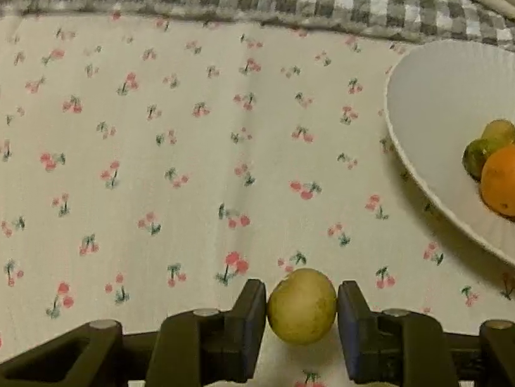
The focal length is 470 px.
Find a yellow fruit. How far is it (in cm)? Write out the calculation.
Position in the image: (301, 306)
Edge pixels: (300, 346), (303, 267)
Span in the image = sqrt((303 - 300)**2 + (346 - 267)**2) = 79 px
True span ~ 2.6 cm
Depth = focal length * true span / span in the image = 470 * 2.6 / 79 = 15.5 cm
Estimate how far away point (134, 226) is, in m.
0.233
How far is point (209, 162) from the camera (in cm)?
26.7
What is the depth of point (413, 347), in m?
0.090
